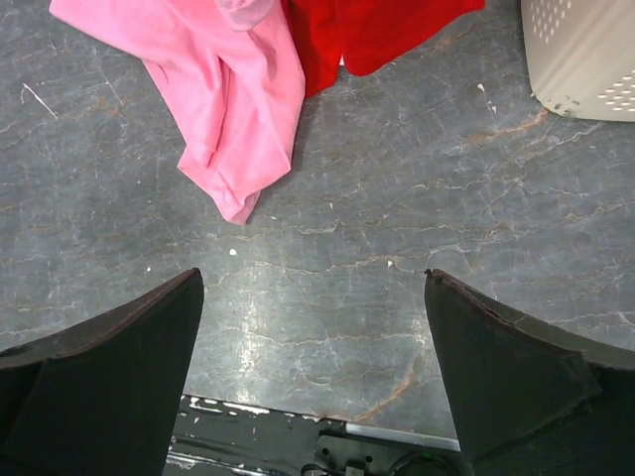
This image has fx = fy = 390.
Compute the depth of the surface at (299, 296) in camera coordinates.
15.0 inches
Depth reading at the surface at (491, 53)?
14.2 inches
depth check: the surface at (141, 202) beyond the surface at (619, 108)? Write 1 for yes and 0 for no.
1
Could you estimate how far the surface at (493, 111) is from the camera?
14.1 inches
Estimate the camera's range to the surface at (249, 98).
15.2 inches
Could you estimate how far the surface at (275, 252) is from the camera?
15.3 inches
